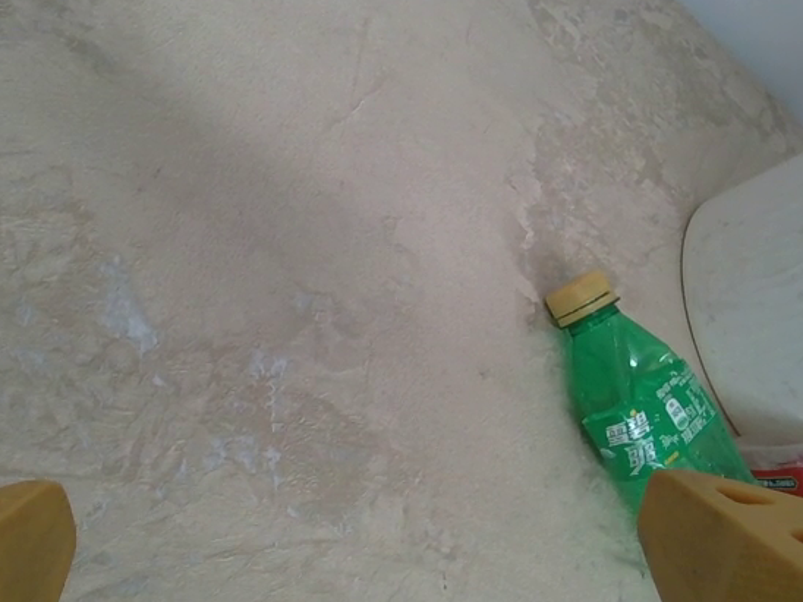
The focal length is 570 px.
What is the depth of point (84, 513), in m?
0.168
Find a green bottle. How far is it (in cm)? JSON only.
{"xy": [649, 418], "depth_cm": 25.4}
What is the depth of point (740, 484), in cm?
8.1
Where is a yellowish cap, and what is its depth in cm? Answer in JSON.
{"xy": [583, 296], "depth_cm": 27.6}
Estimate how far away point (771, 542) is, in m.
0.065
